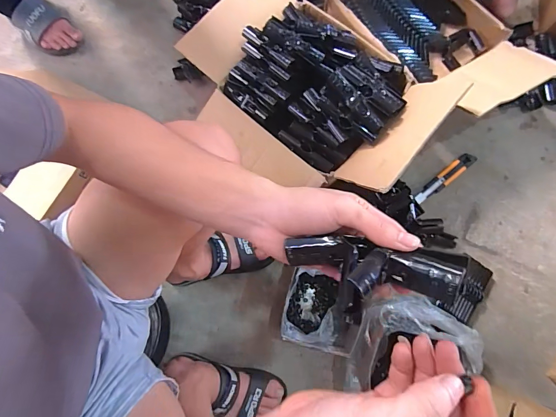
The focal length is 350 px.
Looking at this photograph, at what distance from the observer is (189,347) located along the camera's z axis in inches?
29.77

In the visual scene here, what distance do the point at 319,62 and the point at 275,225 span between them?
50.6 cm

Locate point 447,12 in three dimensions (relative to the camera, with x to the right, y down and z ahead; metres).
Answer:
(0.412, -0.477, 0.848)

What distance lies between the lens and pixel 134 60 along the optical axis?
0.889 m

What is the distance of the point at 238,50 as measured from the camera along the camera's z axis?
732 millimetres

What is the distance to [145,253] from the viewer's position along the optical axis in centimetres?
47.4

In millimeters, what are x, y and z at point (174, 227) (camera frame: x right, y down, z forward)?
(-130, 24, 438)

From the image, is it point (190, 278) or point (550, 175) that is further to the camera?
point (550, 175)

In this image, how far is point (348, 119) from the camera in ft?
2.167

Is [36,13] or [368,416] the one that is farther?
[36,13]

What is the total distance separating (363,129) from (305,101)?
0.421 ft

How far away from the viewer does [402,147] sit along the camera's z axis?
23.98 inches

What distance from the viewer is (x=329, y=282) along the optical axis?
29.66 inches

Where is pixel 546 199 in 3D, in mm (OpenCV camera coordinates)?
(621, -20, 804)

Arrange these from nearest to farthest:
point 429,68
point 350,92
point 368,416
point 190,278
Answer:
point 368,416 → point 350,92 → point 190,278 → point 429,68

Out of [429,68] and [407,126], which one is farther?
[429,68]

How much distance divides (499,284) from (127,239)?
2.497 feet

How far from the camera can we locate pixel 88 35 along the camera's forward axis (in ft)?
3.015

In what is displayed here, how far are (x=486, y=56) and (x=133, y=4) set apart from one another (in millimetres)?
877

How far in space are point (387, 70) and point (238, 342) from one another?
64.8 cm

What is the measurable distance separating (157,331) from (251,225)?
58.3cm

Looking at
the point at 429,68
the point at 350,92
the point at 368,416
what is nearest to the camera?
the point at 368,416

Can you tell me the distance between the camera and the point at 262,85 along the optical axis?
0.708m
